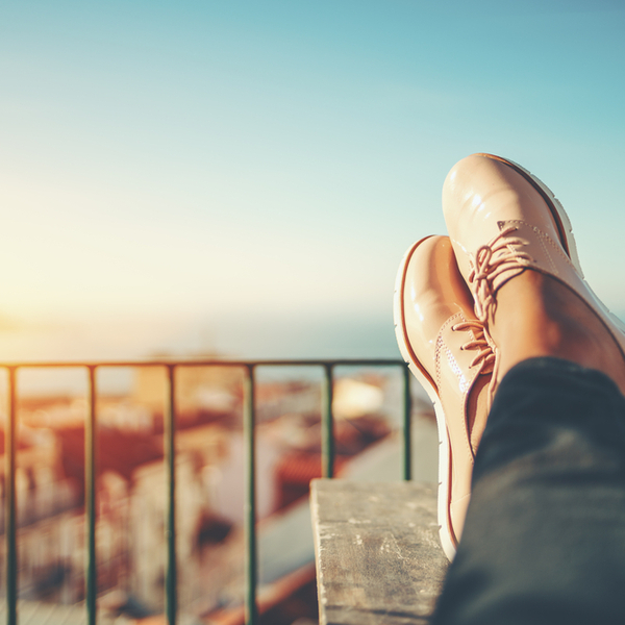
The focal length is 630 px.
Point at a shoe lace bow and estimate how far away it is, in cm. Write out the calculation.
Position in the image: (494, 267)
Opposite edges: (475, 314), (516, 226)
Span in the image = sqrt((516 - 475)**2 + (314 - 226)**2) = 97 px
Actual span ~ 7.1 cm
Distance from the camera = focal length * actual span / span in the image = 630 * 7.1 / 97 = 46.1 cm
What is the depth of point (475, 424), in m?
0.42
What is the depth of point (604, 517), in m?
0.26
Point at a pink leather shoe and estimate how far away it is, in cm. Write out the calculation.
Position in the image: (444, 368)
Opposite edges: (431, 236), (453, 555)
Span in the image = sqrt((453 - 431)**2 + (555 - 236)**2) = 320 px
Actual span ~ 24.6 cm
Distance from the camera = focal length * actual span / span in the image = 630 * 24.6 / 320 = 48.4 cm
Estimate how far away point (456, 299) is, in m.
0.52
